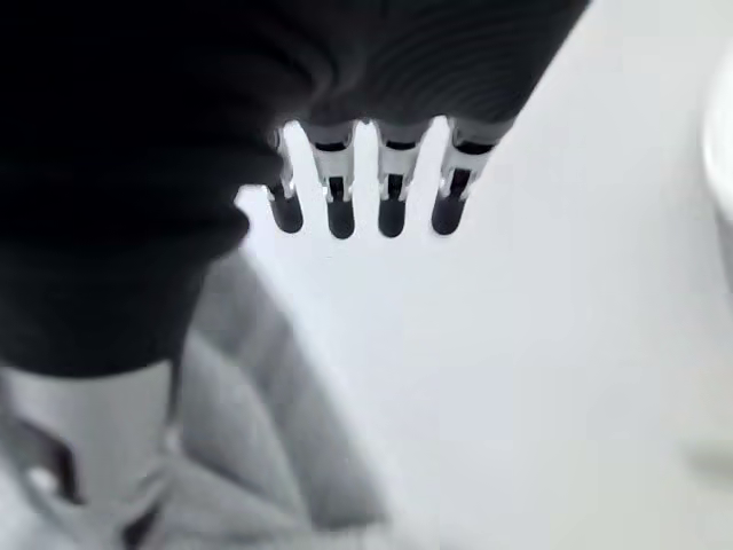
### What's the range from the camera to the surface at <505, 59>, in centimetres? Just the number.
6.8

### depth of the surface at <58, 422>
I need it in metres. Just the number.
0.071

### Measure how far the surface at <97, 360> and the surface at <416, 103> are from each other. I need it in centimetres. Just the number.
7.9

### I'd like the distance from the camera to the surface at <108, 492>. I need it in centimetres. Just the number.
9.1

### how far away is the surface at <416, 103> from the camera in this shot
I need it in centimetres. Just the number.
7.5

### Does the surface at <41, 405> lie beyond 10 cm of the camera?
no

